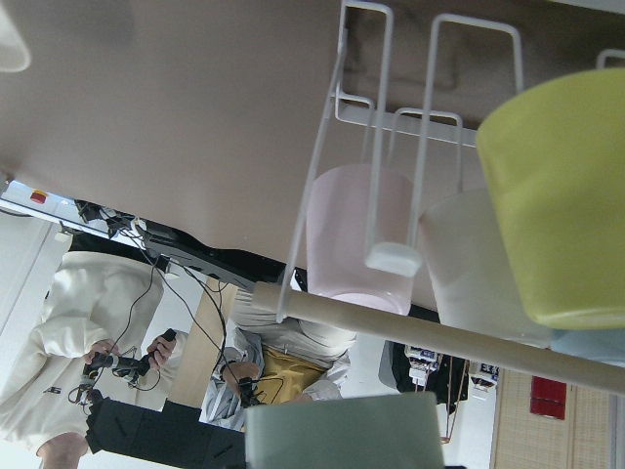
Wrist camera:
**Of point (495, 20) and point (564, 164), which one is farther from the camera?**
point (495, 20)

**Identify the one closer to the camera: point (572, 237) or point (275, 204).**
point (572, 237)

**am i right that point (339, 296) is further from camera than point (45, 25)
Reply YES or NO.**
NO

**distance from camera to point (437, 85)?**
30.4 cm

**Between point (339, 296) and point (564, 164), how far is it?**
12.8 cm

